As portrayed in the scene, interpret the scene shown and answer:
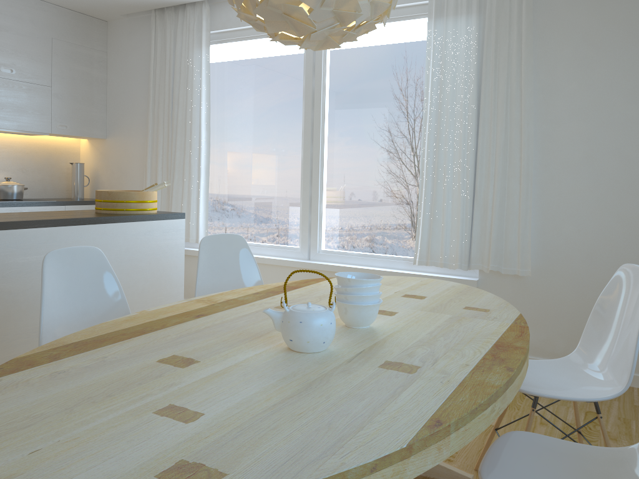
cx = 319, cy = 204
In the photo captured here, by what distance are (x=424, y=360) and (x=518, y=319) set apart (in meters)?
0.61

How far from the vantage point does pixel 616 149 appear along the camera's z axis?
332 centimetres

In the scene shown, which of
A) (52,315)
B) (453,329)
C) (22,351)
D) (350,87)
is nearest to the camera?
(453,329)

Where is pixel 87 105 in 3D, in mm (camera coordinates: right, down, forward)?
(-2217, -947, 5281)

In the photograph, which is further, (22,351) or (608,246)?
(608,246)

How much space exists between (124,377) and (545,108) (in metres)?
3.12

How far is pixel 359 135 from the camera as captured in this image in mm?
4248

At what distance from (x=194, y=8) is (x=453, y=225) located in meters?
2.95

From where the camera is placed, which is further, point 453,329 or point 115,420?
point 453,329

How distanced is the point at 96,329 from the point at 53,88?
4023mm

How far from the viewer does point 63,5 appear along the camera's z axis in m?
4.98

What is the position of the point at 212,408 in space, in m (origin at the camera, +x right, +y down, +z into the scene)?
(-0.21, 0.40, 1.07)

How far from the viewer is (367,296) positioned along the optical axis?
1.66m

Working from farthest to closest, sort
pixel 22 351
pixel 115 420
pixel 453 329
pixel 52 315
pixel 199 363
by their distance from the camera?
1. pixel 22 351
2. pixel 52 315
3. pixel 453 329
4. pixel 199 363
5. pixel 115 420

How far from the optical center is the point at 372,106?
13.7ft

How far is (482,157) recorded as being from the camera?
363 centimetres

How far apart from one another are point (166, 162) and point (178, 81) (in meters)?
0.73

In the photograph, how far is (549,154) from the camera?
3.50m

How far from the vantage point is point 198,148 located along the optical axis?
4860 mm

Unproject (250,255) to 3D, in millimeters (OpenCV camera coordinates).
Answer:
(-356, 262, 2855)

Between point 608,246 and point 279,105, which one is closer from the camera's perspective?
point 608,246

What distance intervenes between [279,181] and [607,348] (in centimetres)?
299

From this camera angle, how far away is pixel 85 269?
216 cm
